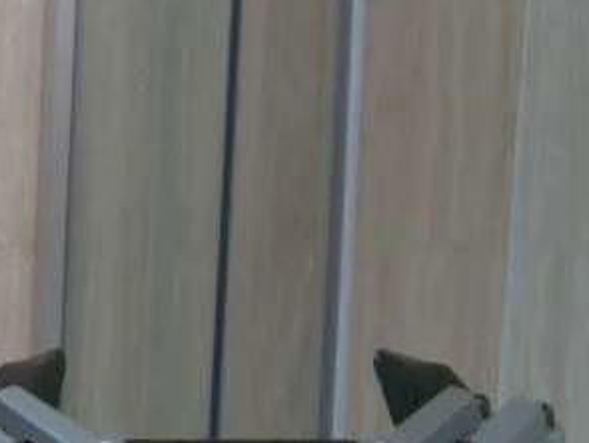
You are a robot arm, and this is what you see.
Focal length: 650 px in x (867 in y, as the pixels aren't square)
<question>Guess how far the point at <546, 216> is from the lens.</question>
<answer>1.158 metres</answer>
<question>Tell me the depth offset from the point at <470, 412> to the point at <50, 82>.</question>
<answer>0.535 metres</answer>
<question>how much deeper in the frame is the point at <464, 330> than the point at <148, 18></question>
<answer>0.408 metres</answer>
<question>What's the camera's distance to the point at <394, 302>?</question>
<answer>1.093 metres</answer>
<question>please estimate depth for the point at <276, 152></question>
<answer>0.933 metres</answer>
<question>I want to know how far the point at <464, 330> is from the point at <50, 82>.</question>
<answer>0.781 metres</answer>
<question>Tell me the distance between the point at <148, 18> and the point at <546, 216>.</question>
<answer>0.722 metres</answer>
